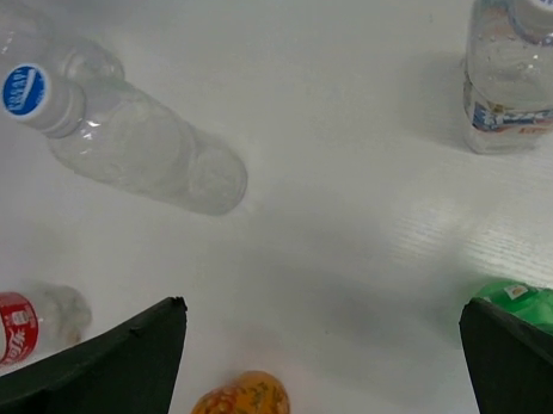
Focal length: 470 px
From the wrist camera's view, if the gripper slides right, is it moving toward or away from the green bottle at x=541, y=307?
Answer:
toward
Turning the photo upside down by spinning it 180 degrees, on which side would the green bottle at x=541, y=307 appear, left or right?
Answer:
left
